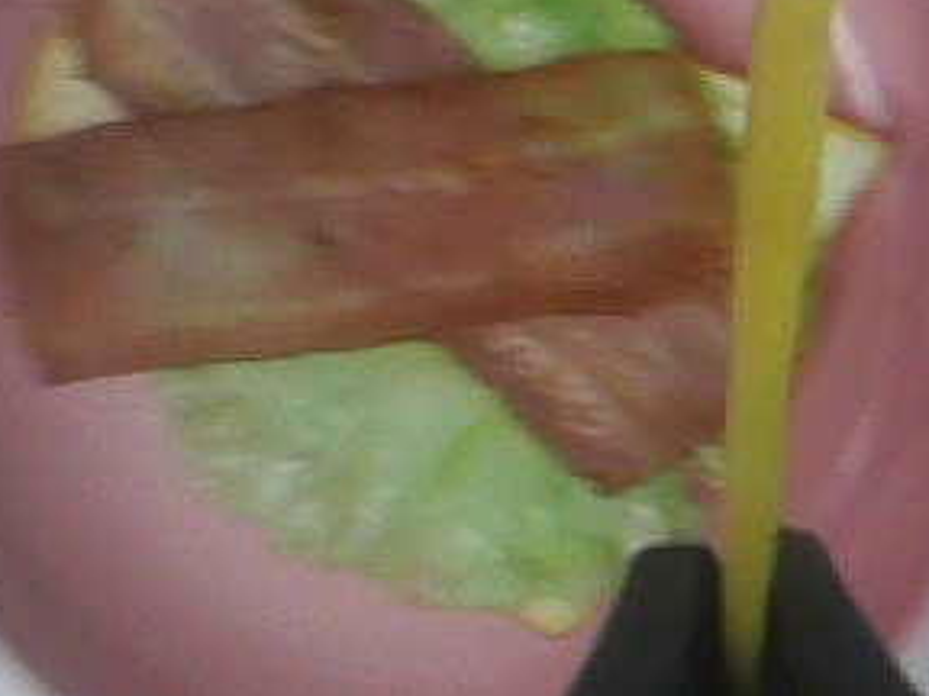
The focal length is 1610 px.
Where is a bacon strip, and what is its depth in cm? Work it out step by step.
Location: (330, 217)
Edge pixels: (350, 88), (383, 340)
Apparent size = √((383 − 350)² + (340 − 88)²) = 254 px
True size ≈ 4.3 cm
Depth = focal length × true size / apparent size = 1610 × 4.3 / 254 = 27.3 cm
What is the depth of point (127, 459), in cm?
29.3
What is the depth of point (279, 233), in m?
0.267
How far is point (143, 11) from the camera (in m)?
0.272
